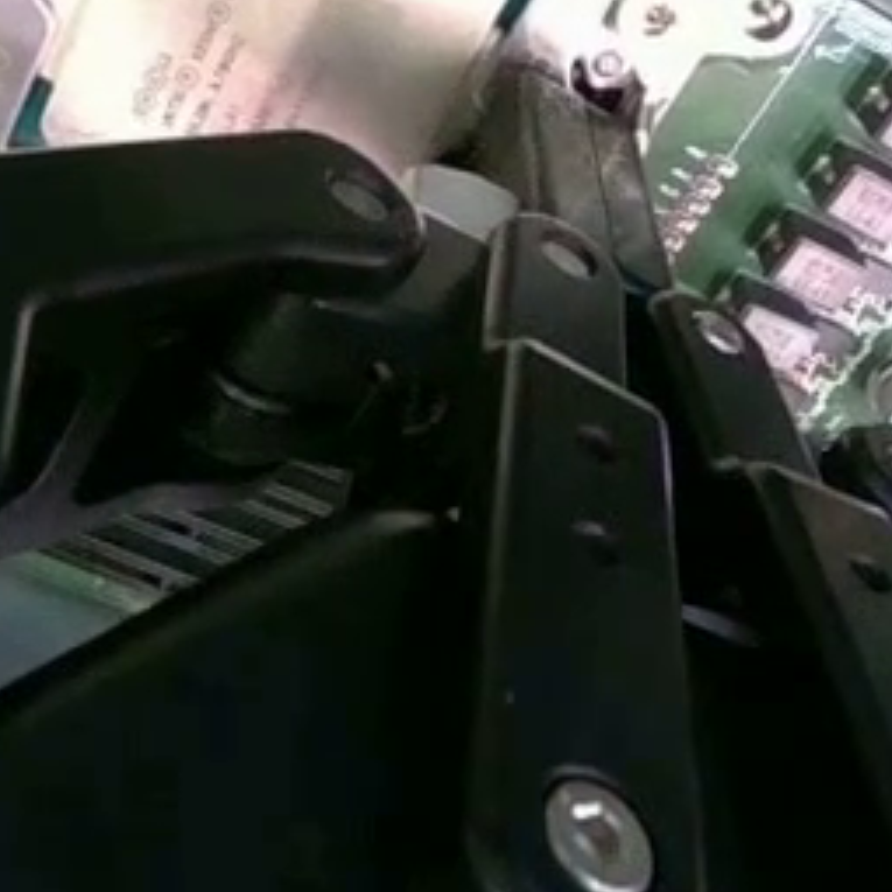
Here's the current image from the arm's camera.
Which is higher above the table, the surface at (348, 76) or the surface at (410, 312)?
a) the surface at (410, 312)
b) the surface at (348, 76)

a) the surface at (410, 312)

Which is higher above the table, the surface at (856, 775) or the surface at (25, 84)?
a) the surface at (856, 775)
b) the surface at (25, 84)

a) the surface at (856, 775)

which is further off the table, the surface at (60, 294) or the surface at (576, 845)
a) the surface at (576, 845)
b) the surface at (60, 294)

a) the surface at (576, 845)

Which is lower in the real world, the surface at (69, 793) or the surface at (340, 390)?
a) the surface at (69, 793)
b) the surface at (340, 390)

b) the surface at (340, 390)

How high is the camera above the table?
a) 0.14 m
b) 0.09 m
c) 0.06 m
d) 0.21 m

a) 0.14 m

